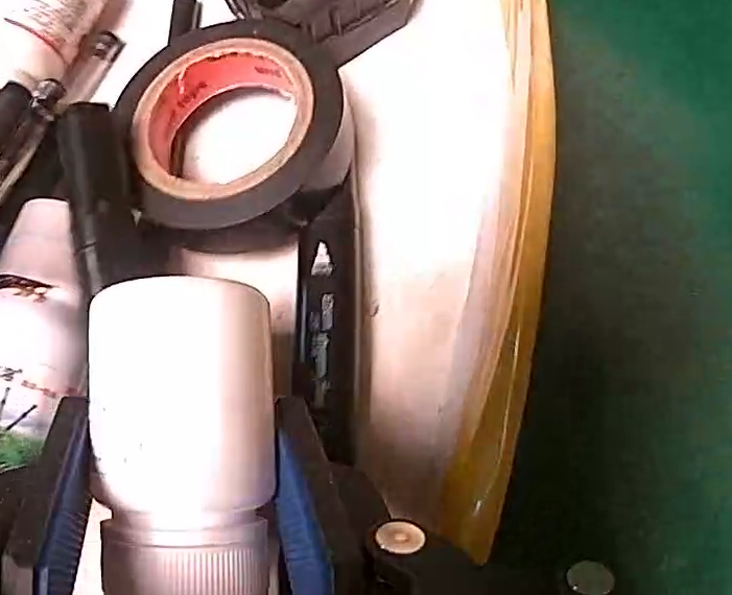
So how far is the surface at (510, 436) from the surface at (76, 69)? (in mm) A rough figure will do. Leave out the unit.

160

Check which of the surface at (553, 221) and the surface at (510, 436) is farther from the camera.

surface at (553, 221)

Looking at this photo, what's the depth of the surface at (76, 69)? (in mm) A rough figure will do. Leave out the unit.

173

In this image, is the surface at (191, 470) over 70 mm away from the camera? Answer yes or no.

yes

